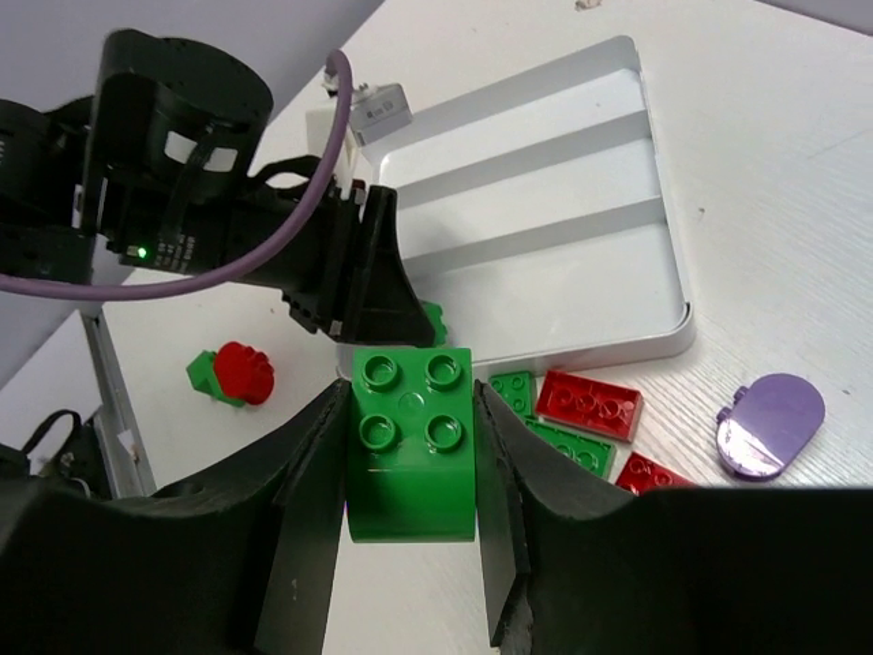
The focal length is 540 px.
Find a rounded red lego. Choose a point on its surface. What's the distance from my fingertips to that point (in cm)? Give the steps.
Where the fingertips would meet: pixel (414, 395), depth ≈ 14.9 cm
Rounded red lego: pixel (243, 371), depth ≈ 50.3 cm
Forward = object depth − fingertip depth = 50.3 − 14.9 = 35.4 cm
Right of the fingertips ≈ -17.6 cm
Down from the fingertips ≈ 1.8 cm
Straight-line distance = √(forward² + right² + down²) = √(35.4² + (-17.6)² + 1.8²) = 39.6 cm
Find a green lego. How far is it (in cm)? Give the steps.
Position in the image: (411, 481)
Opposite edges: (410, 348), (410, 541)
Apparent size = 541 − 348 = 193 px
True size ≈ 4.8 cm
Distance from the camera = focal length × true size ÷ apparent size = 540 × 4.8 ÷ 193 = 13.4 cm
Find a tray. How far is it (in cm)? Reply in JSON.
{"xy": [535, 231], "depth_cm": 40.9}
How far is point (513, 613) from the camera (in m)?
0.07
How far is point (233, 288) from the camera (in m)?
0.60
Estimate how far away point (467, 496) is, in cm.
12.7
